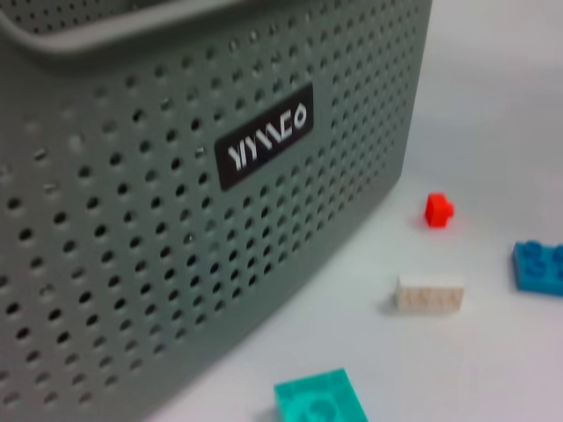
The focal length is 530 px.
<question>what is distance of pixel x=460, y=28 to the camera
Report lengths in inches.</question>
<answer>26.0 inches</answer>
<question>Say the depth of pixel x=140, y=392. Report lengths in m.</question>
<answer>0.207 metres</answer>
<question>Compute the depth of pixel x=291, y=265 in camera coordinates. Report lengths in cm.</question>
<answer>26.0 centimetres</answer>
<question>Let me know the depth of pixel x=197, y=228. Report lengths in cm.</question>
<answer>19.6 centimetres</answer>
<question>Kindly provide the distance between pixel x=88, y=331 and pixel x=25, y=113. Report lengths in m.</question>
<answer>0.076 metres</answer>
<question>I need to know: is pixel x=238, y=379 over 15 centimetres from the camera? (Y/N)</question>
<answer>Y</answer>
